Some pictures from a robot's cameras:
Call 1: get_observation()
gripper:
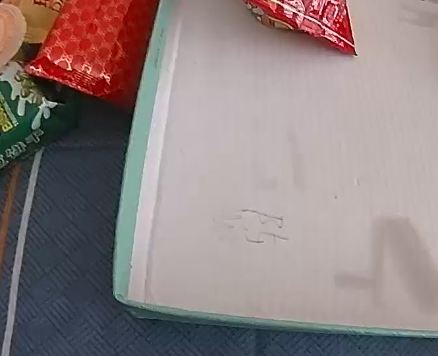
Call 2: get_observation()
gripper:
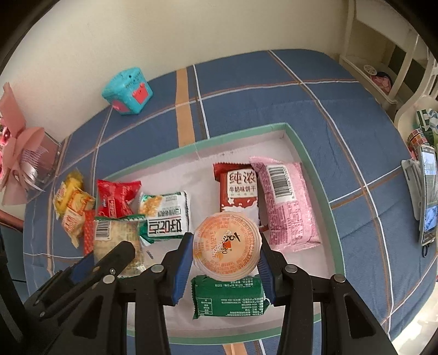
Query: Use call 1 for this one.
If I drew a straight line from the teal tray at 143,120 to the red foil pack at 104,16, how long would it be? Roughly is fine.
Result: 7 centimetres or so.
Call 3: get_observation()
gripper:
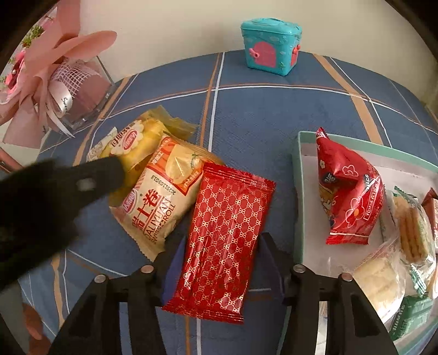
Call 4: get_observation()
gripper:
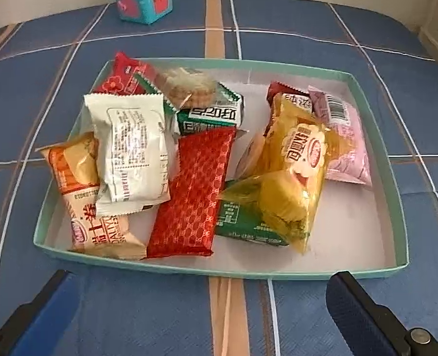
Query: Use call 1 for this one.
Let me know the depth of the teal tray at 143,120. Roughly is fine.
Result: 15 centimetres or so.
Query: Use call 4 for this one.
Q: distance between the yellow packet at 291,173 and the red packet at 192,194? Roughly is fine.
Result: About 8 centimetres.
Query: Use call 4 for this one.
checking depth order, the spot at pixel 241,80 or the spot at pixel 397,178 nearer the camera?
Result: The spot at pixel 397,178 is in front.
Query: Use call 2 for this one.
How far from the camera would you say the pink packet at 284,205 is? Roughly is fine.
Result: Roughly 14 centimetres.
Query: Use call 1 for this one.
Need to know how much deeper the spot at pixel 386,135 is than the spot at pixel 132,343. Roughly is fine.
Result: 5 centimetres behind.
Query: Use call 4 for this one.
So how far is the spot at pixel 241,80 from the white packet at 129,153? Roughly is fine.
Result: About 19 centimetres, straight-line.
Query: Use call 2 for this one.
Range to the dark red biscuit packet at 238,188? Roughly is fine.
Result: Roughly 17 centimetres.
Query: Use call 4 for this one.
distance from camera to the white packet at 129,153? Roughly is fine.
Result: Approximately 19 centimetres.
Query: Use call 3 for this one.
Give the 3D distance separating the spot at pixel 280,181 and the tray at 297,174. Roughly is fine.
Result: 2 centimetres or so.
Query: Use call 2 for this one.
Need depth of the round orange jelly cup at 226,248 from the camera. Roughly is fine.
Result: Approximately 11 centimetres.
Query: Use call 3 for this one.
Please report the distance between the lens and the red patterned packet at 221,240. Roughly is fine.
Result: 11 centimetres from the camera.
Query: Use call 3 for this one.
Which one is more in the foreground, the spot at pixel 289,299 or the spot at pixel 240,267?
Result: The closer one is the spot at pixel 289,299.
